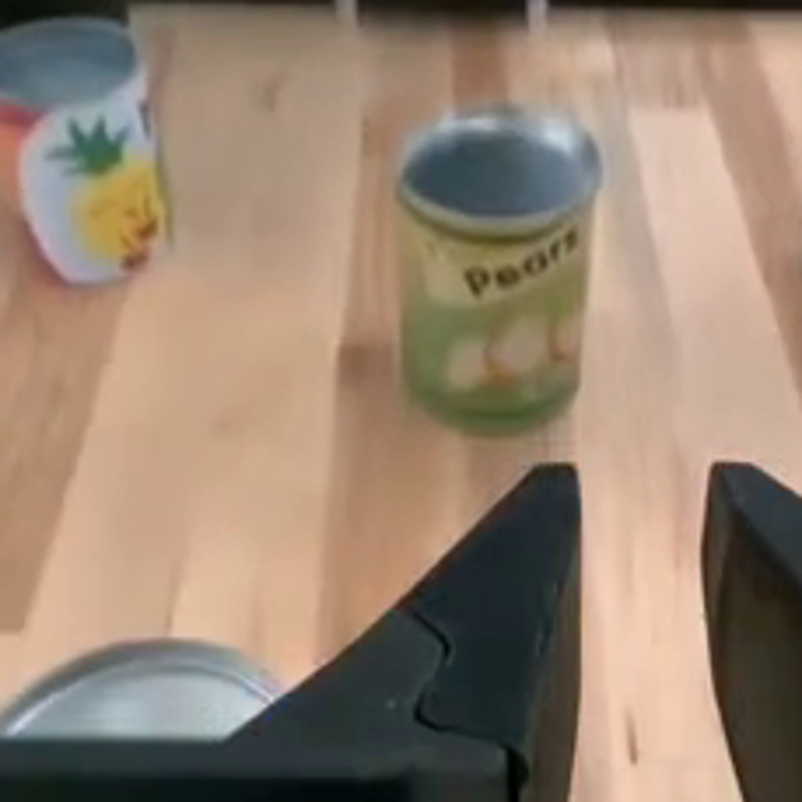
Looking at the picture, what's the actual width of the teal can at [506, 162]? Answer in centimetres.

6 centimetres

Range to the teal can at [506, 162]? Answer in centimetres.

38 centimetres

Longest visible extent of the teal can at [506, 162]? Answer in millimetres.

112 millimetres

